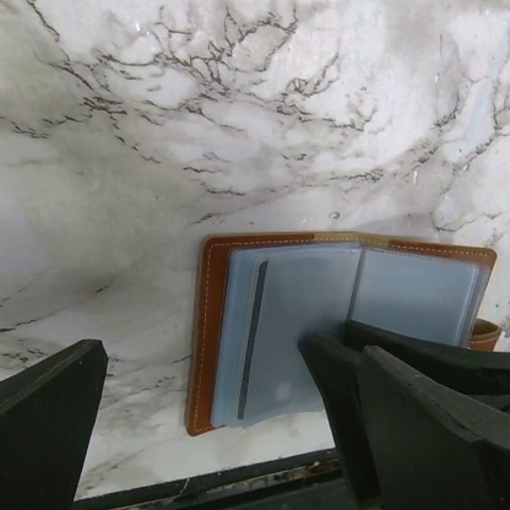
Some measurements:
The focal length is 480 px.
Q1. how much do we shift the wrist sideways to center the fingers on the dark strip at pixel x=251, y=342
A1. 0.9 centimeters to the right

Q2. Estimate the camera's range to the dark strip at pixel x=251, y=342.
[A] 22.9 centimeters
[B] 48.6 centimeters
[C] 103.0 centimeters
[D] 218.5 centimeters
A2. [A]

